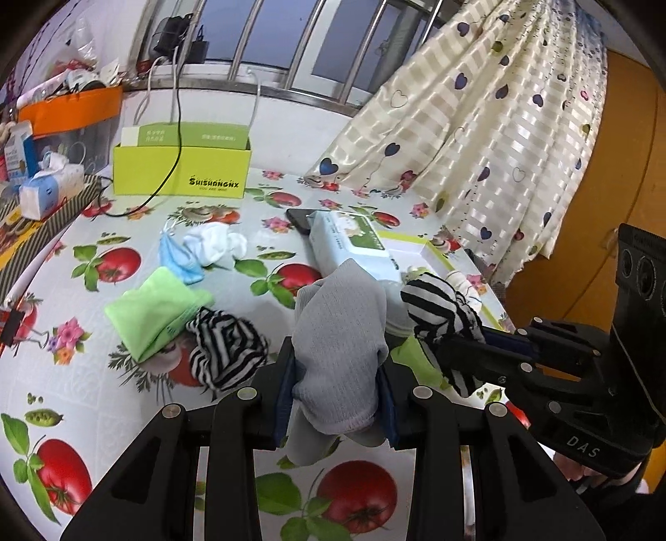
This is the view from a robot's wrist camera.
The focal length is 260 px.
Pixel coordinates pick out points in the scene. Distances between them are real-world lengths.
Measure the spot at pixel <435, 366> to the spot at pixel <479, 300>, straight line.

27.5 cm.

Estimate the camera's range to the spot at pixel <418, 424>.

6.7 cm.

Say the depth of the spot at pixel <435, 366>.

13.1 cm.

Which is at less depth: the spot at pixel <342, 235> or the spot at pixel <550, 286>?

The spot at pixel <342, 235>.

If I'm looking through this camera, how far away is the spot at pixel <479, 300>?

34.7 cm.

I need to know if the spot at pixel <362, 323> is closer than 20 cm to the camera.

Yes.

